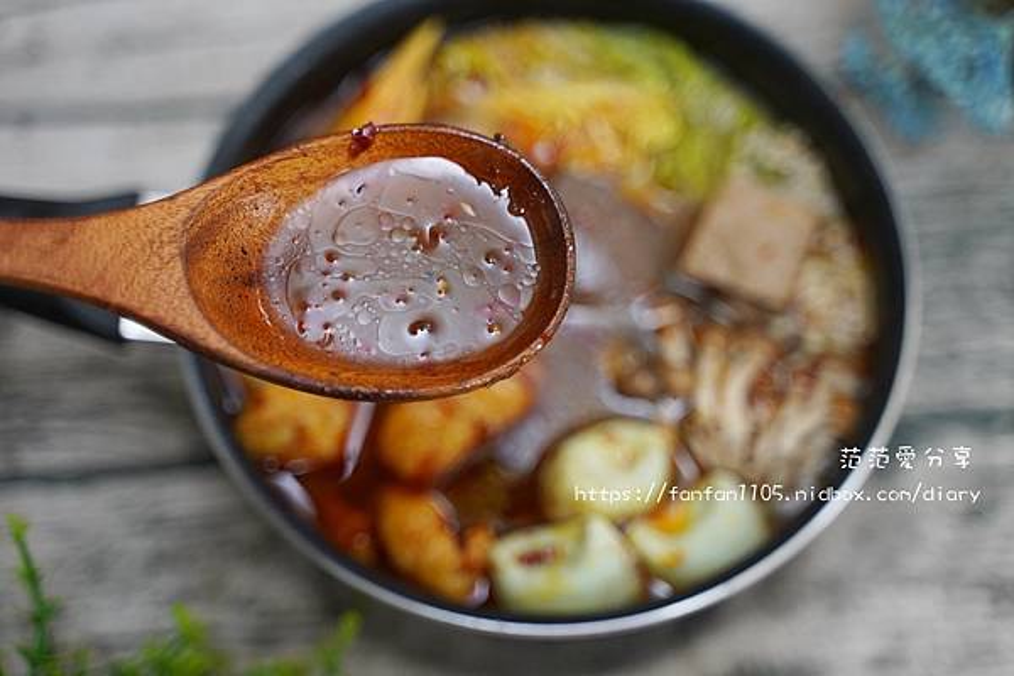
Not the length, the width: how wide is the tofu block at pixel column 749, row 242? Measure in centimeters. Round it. Best guess: 4 centimeters.
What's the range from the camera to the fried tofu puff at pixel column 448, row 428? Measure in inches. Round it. Roughly 19 inches.
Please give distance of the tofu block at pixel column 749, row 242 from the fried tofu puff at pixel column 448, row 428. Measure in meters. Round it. Close to 0.10 meters.
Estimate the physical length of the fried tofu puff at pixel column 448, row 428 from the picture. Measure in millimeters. I'd guess 46 millimeters.
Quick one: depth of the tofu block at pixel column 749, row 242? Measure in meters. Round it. I'd say 0.50 meters.
